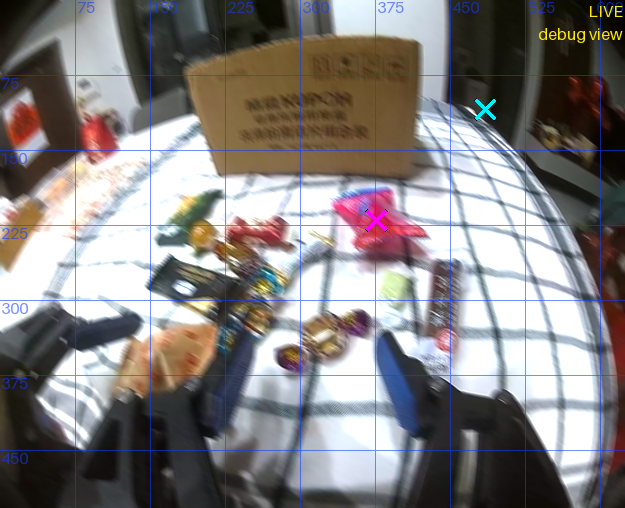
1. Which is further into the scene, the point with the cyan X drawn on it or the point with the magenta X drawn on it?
point with the cyan X drawn on it
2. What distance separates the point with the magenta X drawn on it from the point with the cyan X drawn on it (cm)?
362.5
